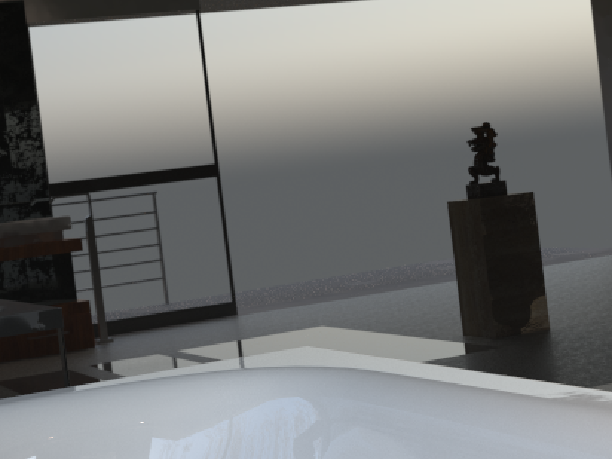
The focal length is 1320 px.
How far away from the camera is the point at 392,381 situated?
103 inches

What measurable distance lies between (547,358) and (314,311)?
97 cm

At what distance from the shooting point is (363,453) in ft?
8.50

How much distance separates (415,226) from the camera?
15.6 feet

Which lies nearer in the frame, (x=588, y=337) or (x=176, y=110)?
(x=176, y=110)

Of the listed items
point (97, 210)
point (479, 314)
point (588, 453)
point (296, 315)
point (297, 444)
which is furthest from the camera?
point (479, 314)

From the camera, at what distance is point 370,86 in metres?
4.69

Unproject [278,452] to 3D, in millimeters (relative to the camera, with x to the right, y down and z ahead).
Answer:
(-60, 472, 2804)

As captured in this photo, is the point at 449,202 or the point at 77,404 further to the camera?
the point at 449,202

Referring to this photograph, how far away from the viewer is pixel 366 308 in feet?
15.3

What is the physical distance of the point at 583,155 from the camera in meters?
5.07

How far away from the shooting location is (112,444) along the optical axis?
284 centimetres

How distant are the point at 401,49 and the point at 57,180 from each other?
1.35 meters

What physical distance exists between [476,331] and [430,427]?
2.49 m

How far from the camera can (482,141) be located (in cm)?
488

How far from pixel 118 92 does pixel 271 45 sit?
0.58 metres

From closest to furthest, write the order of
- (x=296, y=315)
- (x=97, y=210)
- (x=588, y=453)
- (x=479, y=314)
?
(x=588, y=453) < (x=97, y=210) < (x=296, y=315) < (x=479, y=314)

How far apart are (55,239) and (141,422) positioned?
56.8 inches

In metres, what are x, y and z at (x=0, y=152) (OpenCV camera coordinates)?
(-0.97, -0.25, 4.11)

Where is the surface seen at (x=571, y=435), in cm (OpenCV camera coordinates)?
(40, 31, 206)

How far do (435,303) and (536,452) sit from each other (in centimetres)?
268

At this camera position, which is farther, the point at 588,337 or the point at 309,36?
the point at 588,337

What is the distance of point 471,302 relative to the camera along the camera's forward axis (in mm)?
4852
